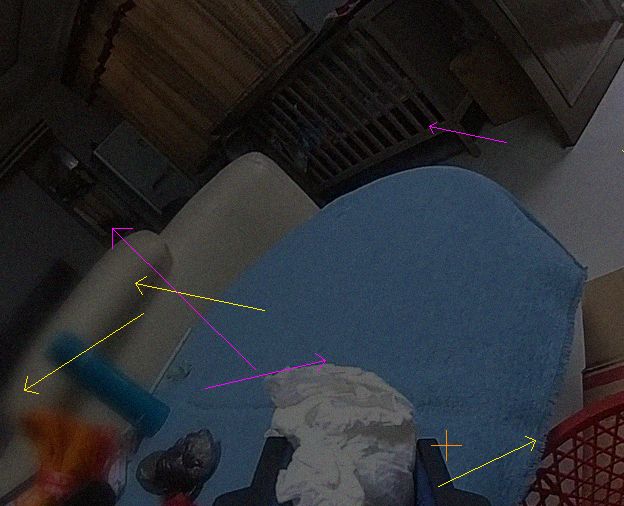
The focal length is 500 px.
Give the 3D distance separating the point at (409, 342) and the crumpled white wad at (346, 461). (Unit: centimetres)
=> 34
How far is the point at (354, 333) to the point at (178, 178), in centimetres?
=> 470
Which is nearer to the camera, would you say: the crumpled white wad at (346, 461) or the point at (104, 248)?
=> crumpled white wad at (346, 461)
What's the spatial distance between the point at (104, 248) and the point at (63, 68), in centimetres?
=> 198
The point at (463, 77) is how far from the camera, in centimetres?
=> 214
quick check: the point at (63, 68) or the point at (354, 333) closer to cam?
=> point at (354, 333)
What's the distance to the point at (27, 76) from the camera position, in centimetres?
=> 405
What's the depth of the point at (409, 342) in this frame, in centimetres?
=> 42
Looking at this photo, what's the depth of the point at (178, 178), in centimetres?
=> 491
